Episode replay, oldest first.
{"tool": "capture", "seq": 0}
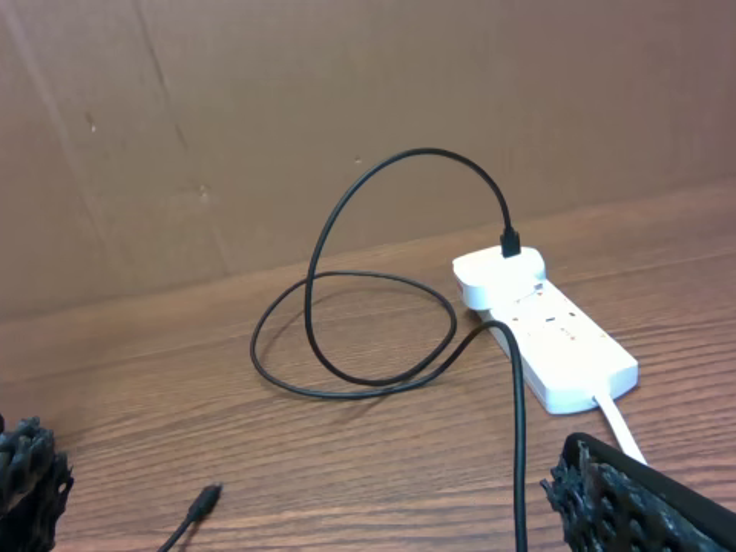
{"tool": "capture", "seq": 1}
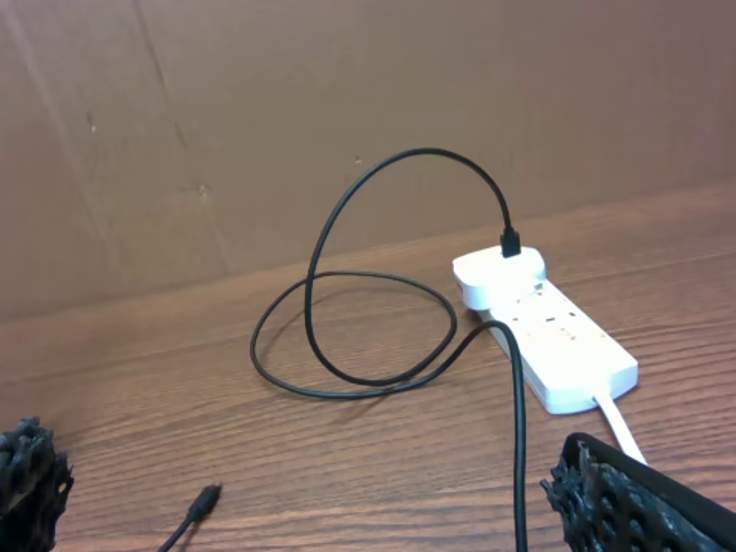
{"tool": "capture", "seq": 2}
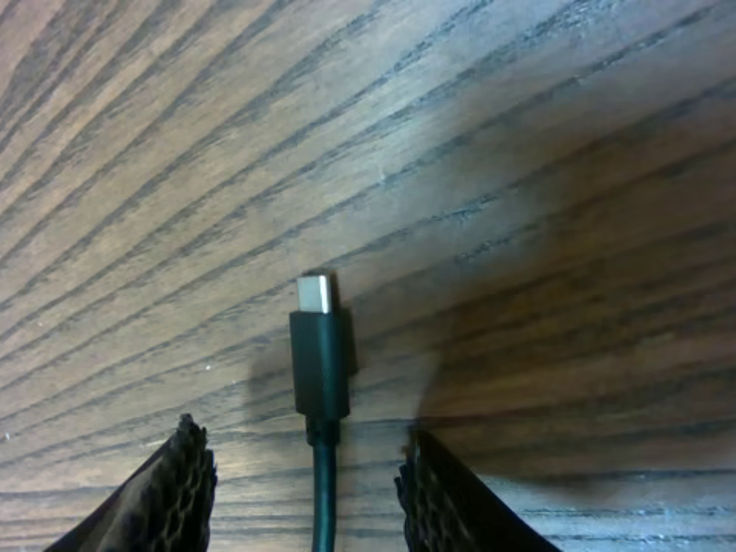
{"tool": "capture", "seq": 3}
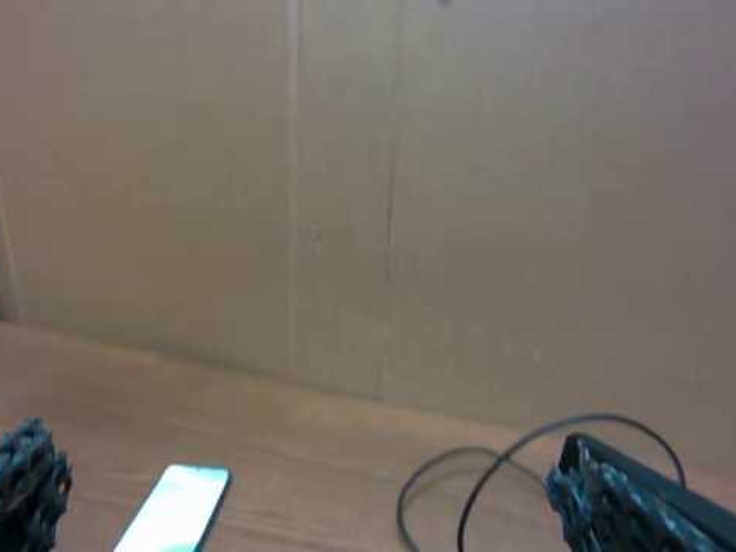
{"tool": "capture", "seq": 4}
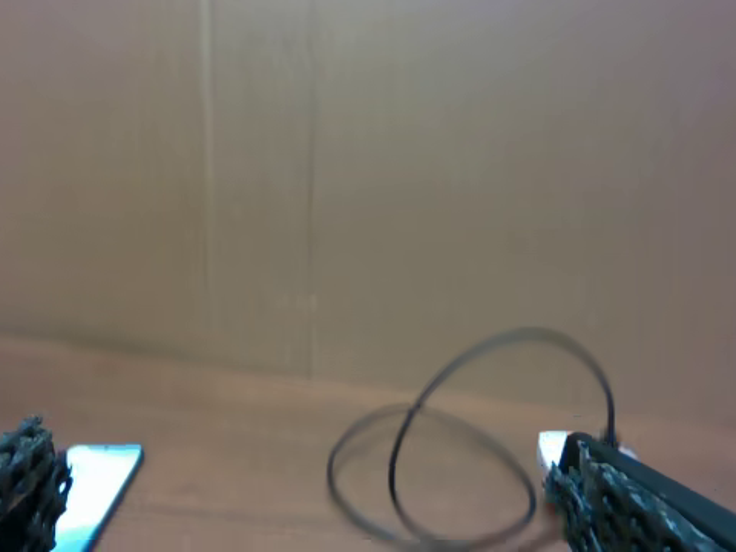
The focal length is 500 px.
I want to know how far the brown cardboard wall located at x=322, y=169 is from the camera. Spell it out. Twenty-four inches.
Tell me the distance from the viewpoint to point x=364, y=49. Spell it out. Twenty-two inches.
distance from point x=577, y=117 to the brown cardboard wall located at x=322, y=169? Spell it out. Eleven inches.
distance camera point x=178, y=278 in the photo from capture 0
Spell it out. Twenty-five inches.
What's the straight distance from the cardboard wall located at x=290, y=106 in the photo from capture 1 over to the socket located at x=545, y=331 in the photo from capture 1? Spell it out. Fourteen inches.
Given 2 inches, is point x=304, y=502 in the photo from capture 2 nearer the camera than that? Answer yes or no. No.
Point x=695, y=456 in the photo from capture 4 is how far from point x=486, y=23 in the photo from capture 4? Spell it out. Nineteen inches.
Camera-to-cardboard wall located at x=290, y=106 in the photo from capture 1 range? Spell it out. Twenty-two inches.
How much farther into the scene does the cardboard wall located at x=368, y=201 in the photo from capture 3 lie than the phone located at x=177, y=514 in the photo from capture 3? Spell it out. Seven inches.
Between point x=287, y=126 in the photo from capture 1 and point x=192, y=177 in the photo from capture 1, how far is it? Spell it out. Five inches.
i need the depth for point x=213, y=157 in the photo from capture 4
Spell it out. Twenty-five inches.
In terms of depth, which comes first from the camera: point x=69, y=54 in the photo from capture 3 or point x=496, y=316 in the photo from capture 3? Point x=496, y=316 in the photo from capture 3.
